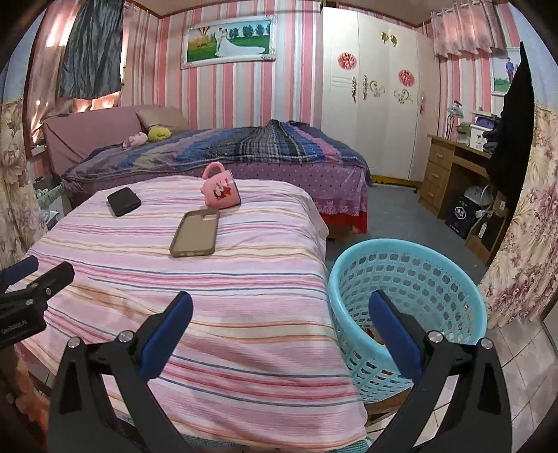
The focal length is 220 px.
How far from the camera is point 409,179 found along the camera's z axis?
2.33 metres

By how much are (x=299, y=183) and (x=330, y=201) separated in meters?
0.18

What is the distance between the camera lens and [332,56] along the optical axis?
5.607 ft

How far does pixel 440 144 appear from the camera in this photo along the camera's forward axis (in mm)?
1479

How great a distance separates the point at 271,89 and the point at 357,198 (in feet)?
7.47

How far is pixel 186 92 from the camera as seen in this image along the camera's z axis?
2394mm

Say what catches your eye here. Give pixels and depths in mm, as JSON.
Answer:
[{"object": "blue basket", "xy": [408, 300], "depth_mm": 355}]

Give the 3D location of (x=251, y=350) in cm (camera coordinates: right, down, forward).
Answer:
(-2.7, 11.8, 18.3)

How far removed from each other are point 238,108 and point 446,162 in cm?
257.2

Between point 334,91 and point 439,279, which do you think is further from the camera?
point 334,91

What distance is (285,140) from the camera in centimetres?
120.1

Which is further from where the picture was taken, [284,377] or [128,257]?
[128,257]

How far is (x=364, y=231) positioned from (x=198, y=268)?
3.200 ft

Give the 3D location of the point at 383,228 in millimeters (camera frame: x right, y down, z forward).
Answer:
(747, 1, 1414)

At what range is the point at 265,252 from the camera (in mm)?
321

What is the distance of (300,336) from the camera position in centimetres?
19.8

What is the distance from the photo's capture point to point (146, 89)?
7.007ft

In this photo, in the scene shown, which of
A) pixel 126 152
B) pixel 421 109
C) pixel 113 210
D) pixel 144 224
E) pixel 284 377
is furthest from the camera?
pixel 421 109
